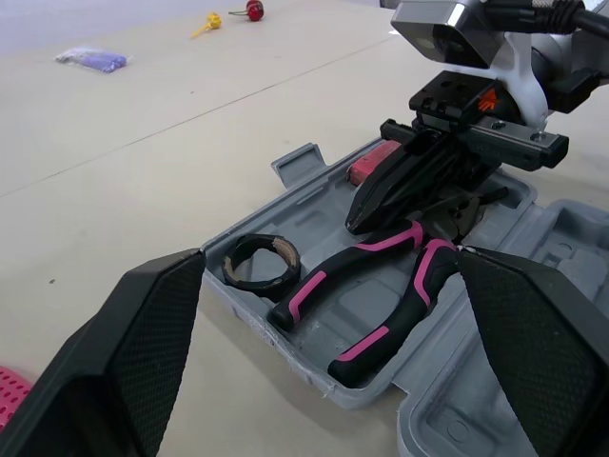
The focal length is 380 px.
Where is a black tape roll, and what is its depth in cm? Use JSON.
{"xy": [276, 288], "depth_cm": 19.3}
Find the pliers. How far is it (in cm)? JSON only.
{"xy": [441, 228], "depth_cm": 21.2}
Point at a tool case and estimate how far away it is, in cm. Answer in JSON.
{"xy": [455, 411], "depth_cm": 14.6}
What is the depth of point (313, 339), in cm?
17.4
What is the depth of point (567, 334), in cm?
6.1
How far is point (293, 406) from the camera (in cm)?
15.3
